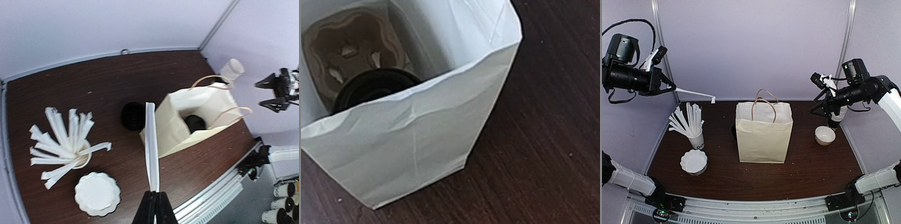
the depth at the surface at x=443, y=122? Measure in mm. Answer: It's 223 millimetres away.
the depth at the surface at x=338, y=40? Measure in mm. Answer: It's 465 millimetres away.
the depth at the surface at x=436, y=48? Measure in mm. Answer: It's 370 millimetres away.
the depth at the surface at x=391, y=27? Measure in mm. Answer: It's 448 millimetres away.
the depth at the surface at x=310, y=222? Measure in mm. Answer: It's 394 millimetres away.
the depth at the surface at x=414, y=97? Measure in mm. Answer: It's 176 millimetres away.
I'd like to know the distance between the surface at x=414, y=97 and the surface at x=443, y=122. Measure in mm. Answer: About 51 millimetres.
